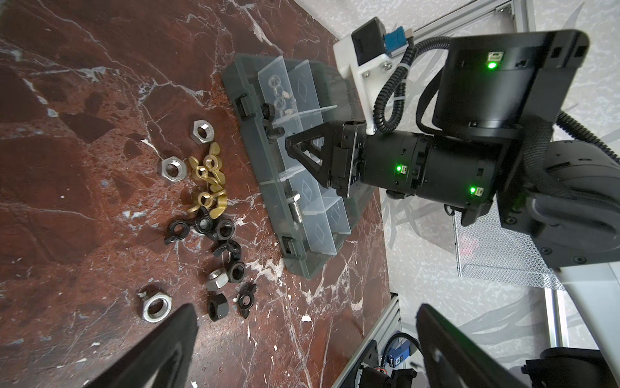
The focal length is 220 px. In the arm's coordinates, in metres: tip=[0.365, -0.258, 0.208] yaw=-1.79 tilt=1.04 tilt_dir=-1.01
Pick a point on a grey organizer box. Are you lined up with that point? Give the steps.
Grey organizer box: at (311, 96)
Where the gripper would land if it went straight down: (152, 273)
Gap right in the picture ≈ 0.179 m
Gap up in the picture ≈ 0.246 m
Picture right, in the arm's axes = (cos(yaw), sin(yaw)) = (cos(-1.79), sin(-1.79)) = (-0.217, -0.976)
Picture up, in the arm's axes = (-sin(yaw), cos(yaw)) = (0.976, -0.217)
Move = gap right × picture right + gap up × picture up = 0.179 × (-0.217, -0.976) + 0.246 × (0.976, -0.217) = (0.201, -0.228) m
New position = tip + move = (0.365, -0.258) + (0.201, -0.228) = (0.566, -0.486) m
Distance to move = √(0.201² + (-0.228)²) = 0.304 m
Lined up (within 0.02 m)? 0.304 ≥ 0.02, so no
